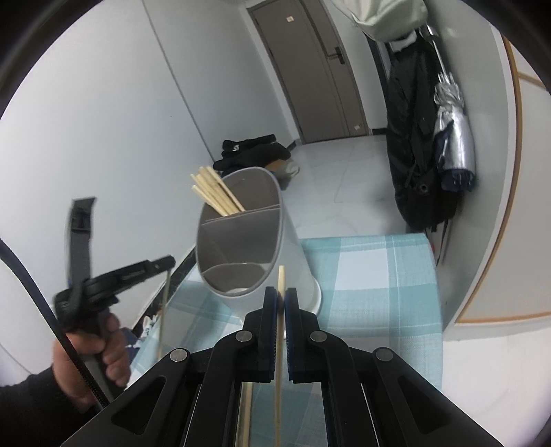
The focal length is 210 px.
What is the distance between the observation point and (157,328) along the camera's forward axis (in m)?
0.318

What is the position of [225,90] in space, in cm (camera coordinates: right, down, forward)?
(-46.2, -123.0, 139.8)

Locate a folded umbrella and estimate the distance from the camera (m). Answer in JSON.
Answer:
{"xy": [451, 144], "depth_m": 0.248}

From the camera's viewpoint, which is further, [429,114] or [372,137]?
[372,137]

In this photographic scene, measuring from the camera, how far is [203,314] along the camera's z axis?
0.318 metres

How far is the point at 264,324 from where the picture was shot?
88 millimetres

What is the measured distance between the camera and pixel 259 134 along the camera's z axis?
185.0 centimetres

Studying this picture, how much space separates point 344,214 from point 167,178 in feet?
3.350

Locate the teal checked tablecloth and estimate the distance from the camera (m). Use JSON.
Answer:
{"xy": [379, 275], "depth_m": 0.267}

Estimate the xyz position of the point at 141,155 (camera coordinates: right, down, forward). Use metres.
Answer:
(-0.748, -0.444, 0.890)

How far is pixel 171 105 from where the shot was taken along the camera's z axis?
995 mm

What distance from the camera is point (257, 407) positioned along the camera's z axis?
17.9cm

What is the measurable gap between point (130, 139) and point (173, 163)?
0.316 metres

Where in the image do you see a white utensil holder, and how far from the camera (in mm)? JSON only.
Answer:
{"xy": [255, 241], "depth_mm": 227}

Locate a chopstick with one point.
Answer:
(280, 327)

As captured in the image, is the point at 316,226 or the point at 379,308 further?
the point at 316,226

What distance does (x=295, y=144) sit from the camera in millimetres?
2490

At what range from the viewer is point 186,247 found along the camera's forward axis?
1.194 metres

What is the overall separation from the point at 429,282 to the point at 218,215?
0.921ft

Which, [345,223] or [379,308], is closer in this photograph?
[379,308]

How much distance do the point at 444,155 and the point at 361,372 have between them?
377mm
